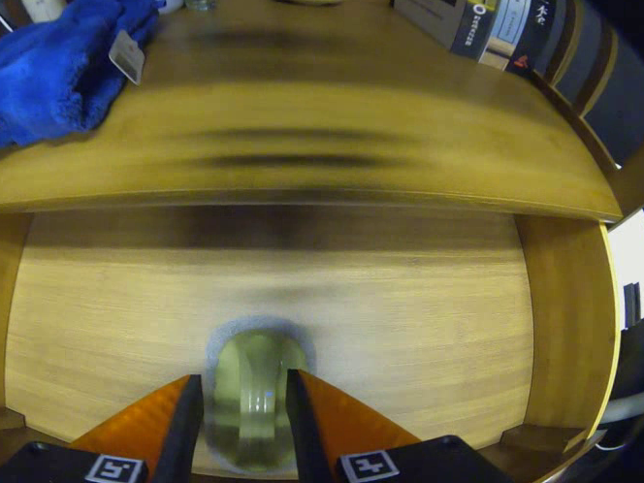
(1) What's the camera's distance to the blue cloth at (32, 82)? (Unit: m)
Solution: Estimated at 0.080 m.
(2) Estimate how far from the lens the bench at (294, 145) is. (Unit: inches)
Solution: Its depth is about 5.5 in.
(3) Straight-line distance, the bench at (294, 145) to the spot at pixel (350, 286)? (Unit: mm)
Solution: 130 mm or so.
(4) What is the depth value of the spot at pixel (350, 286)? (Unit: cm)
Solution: Approximately 23.1 cm.
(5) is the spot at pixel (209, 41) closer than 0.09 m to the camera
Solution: No.
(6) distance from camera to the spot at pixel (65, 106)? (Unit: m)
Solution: About 0.096 m.
